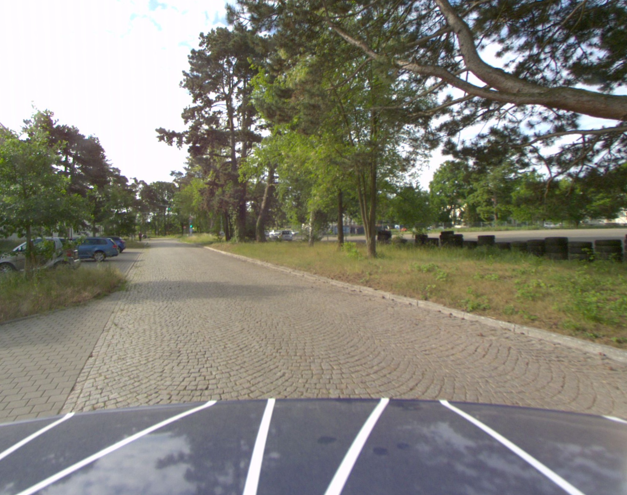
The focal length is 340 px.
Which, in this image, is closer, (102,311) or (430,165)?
(102,311)

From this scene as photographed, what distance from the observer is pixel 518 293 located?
7569 mm

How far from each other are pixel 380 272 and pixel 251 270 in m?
5.95

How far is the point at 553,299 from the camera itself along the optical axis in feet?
23.5

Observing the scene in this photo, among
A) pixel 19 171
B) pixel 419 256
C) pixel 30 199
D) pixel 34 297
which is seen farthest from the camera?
pixel 419 256

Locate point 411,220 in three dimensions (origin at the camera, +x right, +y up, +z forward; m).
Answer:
(4.67, 1.41, 17.48)

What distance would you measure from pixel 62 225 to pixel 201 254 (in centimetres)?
1337

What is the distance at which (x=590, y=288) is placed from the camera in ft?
24.7

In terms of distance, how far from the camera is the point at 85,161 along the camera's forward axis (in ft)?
131

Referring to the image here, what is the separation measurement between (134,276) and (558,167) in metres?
15.3

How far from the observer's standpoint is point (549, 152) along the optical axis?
33.7ft

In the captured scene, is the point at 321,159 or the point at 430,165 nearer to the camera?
the point at 321,159

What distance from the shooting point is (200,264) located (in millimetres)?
16744

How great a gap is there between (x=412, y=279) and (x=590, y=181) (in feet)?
18.8

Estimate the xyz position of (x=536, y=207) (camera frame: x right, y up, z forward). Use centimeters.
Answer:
(705, 132, 1184)

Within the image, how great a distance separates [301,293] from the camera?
9.10 metres

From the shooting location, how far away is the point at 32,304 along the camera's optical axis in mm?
6306

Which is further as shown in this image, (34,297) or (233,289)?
(233,289)

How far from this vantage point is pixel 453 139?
38.4ft

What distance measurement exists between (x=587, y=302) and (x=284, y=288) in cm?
653

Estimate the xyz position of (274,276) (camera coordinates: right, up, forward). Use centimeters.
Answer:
(-161, -107, 1265)

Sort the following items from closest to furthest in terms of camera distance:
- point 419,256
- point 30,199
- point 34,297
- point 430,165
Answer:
1. point 34,297
2. point 30,199
3. point 430,165
4. point 419,256

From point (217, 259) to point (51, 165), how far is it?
36.5 ft
